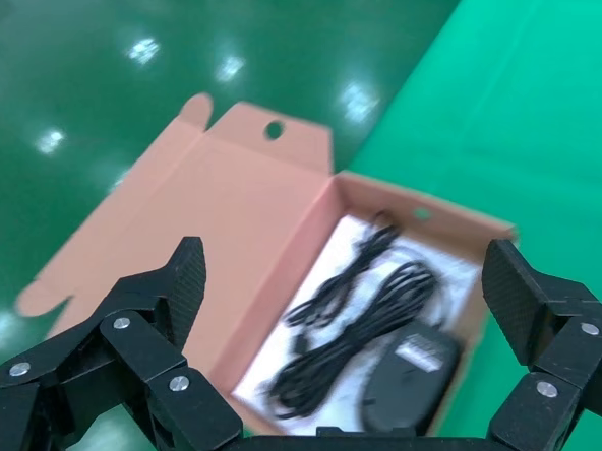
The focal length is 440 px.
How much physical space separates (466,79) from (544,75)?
0.250 ft

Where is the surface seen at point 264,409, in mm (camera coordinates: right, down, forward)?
(-30, 155, 373)

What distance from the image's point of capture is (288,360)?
1.261 ft

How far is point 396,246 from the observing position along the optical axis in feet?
1.310

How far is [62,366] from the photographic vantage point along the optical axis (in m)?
0.098

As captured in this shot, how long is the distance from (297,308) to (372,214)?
0.367ft

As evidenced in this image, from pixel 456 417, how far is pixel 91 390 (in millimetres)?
298

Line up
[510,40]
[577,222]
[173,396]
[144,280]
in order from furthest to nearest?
1. [510,40]
2. [577,222]
3. [144,280]
4. [173,396]

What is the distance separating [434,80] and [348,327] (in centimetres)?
28.8

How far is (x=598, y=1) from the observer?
1.503ft

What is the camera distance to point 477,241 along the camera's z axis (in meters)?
0.361

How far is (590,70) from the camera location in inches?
16.63

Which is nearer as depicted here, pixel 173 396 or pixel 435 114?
pixel 173 396

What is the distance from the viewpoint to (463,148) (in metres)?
0.429

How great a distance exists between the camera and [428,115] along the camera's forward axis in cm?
46.1

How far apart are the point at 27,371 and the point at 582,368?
115 mm

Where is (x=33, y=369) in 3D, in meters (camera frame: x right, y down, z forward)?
(-0.056, 0.030, 0.095)

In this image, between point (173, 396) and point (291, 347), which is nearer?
point (173, 396)

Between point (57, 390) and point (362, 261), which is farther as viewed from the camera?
point (362, 261)

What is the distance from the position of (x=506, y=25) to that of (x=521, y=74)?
0.076m

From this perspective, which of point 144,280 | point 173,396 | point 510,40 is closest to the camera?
point 173,396

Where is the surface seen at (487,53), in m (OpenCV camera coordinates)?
(0.204, -0.189, 0.473)

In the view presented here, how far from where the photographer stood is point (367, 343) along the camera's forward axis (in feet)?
1.213
